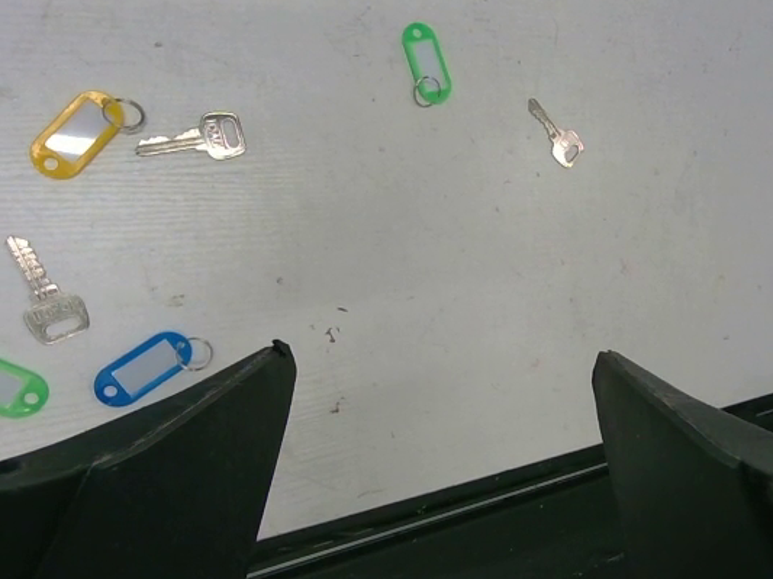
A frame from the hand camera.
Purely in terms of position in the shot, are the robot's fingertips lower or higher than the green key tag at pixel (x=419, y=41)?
Lower.

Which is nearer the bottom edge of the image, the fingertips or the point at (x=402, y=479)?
The point at (x=402, y=479).

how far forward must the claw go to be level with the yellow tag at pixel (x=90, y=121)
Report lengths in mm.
Approximately 155mm.

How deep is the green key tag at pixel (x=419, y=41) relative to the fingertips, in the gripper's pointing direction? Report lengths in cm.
Approximately 25.5cm.

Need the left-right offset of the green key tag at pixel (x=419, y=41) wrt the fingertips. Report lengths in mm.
Left 23mm.

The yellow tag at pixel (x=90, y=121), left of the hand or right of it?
Left.

